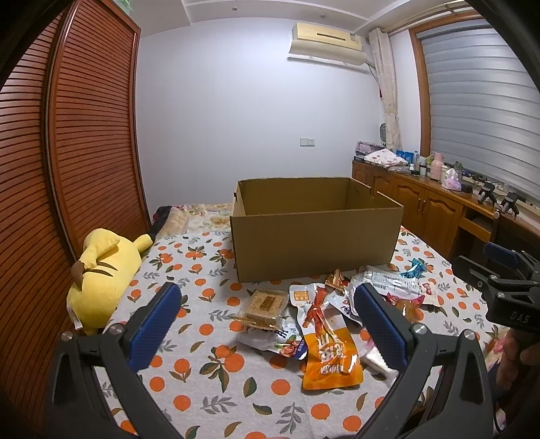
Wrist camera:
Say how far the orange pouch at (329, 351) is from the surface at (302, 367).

3.6 cm

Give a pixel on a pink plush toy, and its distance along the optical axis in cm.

not visible

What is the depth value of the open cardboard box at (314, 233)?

31.4 cm

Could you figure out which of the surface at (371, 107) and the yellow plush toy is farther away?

the surface at (371, 107)

